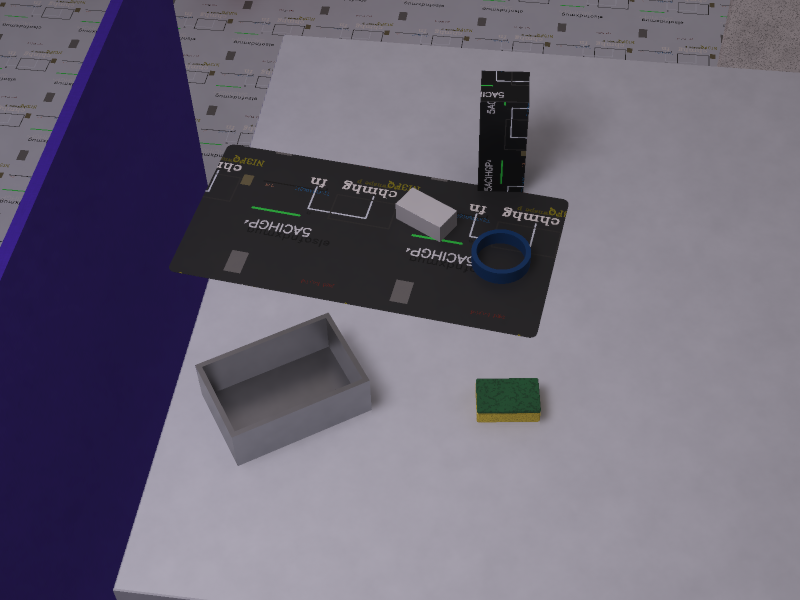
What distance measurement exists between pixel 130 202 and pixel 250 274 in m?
0.350

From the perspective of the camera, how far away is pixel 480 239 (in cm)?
206.4

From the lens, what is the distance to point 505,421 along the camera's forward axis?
1871 mm

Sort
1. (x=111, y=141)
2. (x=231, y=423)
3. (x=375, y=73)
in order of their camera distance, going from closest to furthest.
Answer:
(x=231, y=423)
(x=111, y=141)
(x=375, y=73)

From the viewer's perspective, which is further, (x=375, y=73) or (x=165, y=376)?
(x=165, y=376)

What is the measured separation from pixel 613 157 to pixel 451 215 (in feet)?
1.041

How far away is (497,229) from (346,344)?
13.64 inches

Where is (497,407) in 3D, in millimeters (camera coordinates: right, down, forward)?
(136, 150, 1856)

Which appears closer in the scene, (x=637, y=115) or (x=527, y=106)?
(x=527, y=106)

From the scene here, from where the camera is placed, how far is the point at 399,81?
7.682 feet

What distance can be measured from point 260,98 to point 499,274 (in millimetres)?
1502

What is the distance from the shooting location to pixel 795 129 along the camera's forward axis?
2.241m

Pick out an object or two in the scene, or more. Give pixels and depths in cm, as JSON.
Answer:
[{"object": "block", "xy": [426, 214], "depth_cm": 208.7}]

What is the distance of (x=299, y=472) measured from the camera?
6.001 ft

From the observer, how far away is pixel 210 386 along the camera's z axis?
1839 millimetres

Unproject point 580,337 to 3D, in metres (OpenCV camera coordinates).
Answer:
(0.266, 0.055, 1.968)

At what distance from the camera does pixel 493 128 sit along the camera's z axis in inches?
80.98

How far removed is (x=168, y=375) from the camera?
2627 mm
